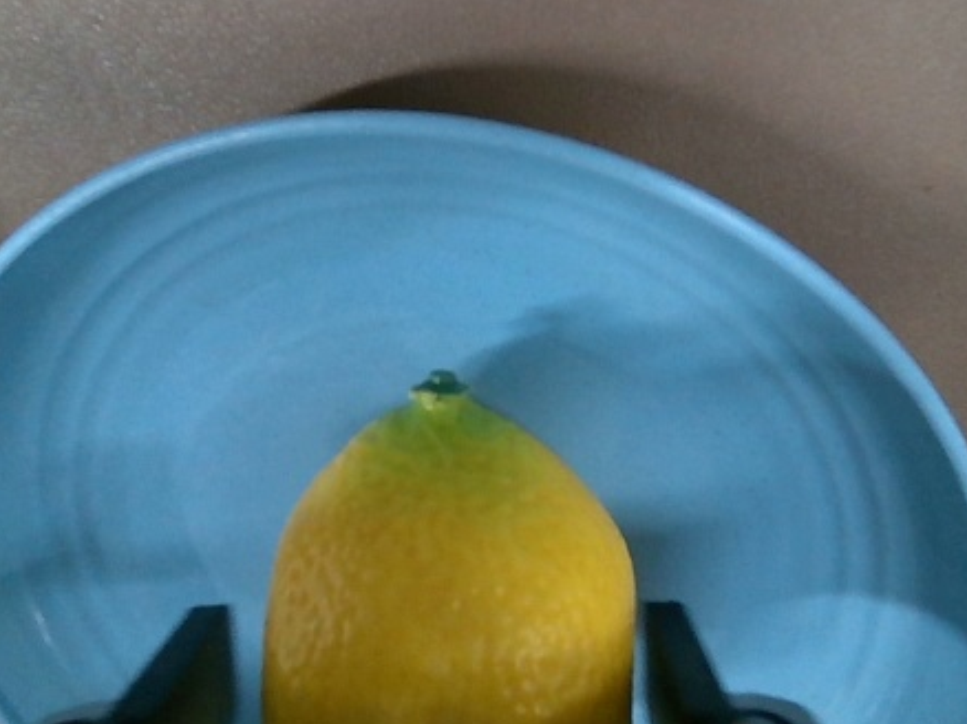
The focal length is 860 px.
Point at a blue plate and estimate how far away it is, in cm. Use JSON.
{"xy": [182, 358], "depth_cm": 16.0}
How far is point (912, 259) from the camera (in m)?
0.145
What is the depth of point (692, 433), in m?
0.152
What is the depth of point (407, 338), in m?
0.155
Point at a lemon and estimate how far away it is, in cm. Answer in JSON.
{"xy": [447, 599], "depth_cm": 11.4}
